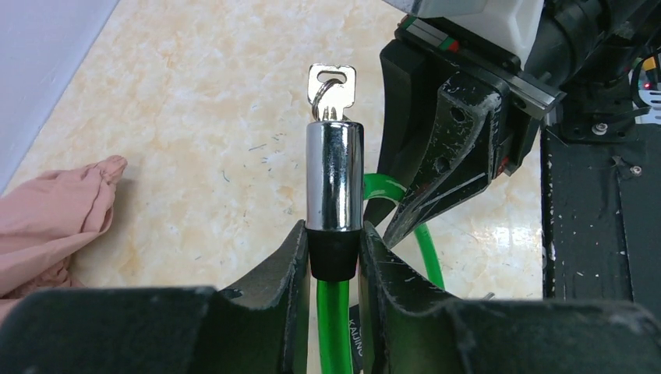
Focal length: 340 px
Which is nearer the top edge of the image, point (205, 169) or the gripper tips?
point (205, 169)
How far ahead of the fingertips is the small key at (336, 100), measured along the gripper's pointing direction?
2.7 centimetres
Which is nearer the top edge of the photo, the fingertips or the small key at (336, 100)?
the small key at (336, 100)
